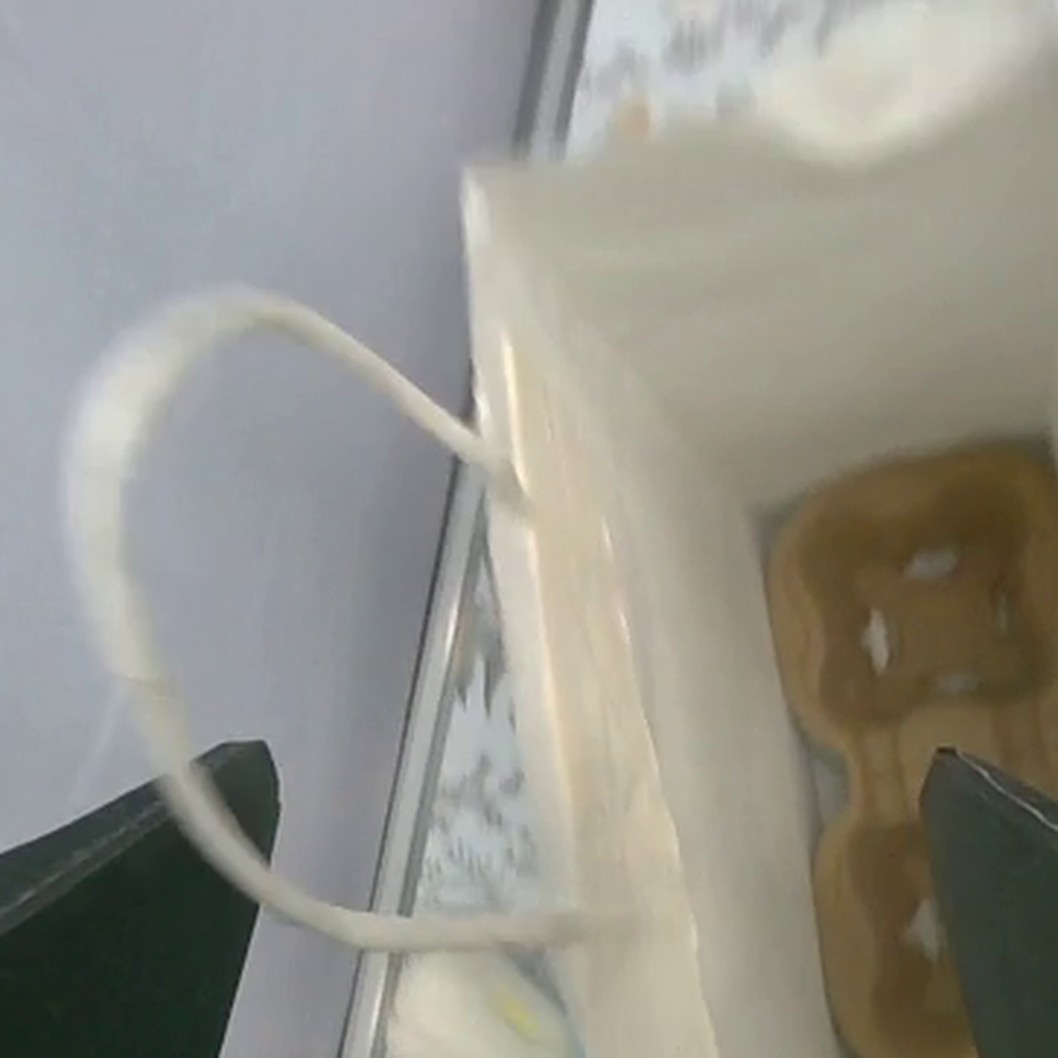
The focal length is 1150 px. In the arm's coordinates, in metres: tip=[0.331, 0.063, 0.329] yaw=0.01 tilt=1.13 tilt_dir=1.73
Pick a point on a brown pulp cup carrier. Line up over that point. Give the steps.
Brown pulp cup carrier: at (928, 584)
Going straight down, the gripper lands at: (840, 856)
Offset right in the picture ≈ 0.033 m
Offset up in the picture ≈ 0.098 m
Picture right, in the arm's axes = (cos(yaw), sin(yaw)) = (cos(0.01), sin(0.01)) = (1.000, 0.010)
Picture up, in the arm's axes = (-sin(yaw), cos(yaw)) = (-0.010, 1.000)
Move = offset right × picture right + offset up × picture up = 0.033 × (1.000, 0.010) + 0.098 × (-0.010, 1.000) = (0.032, 0.098) m
New position = tip + move = (0.331, 0.063) + (0.032, 0.098) = (0.363, 0.161) m
Length of the move = √(0.032² + 0.098²) = 0.103 m
Already lined up (within 0.02 m)? 0.103 ≥ 0.02, so no
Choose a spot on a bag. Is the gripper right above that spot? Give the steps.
Bag: at (919, 255)
Going straight down, the gripper lands at: (840, 856)
Offset right in the picture ≈ 0.042 m
Offset up in the picture ≈ 0.128 m
Picture right, in the arm's axes = (cos(yaw), sin(yaw)) = (cos(0.01), sin(0.01)) = (1.000, 0.010)
Picture up, in the arm's axes = (-sin(yaw), cos(yaw)) = (-0.010, 1.000)
Move = offset right × picture right + offset up × picture up = 0.042 × (1.000, 0.010) + 0.128 × (-0.010, 1.000) = (0.041, 0.128) m
New position = tip + move = (0.331, 0.063) + (0.041, 0.128) = (0.372, 0.191) m
Length of the move = √(0.041² + 0.128²) = 0.134 m
Lined up (within 0.02 m)? 0.134 ≥ 0.02, so no
